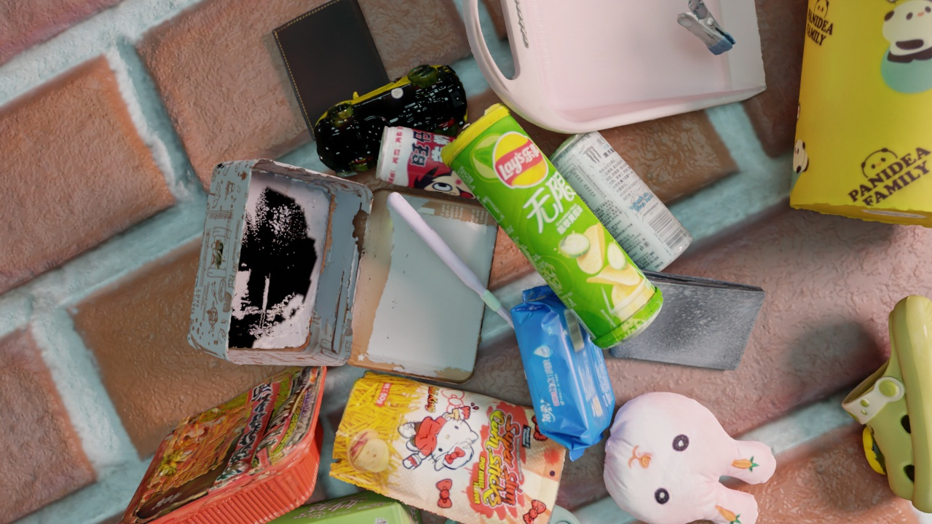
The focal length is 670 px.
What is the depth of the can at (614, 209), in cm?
62.3
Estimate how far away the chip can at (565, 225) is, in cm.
56.4
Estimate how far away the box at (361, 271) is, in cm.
62.9
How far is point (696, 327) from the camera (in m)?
0.604
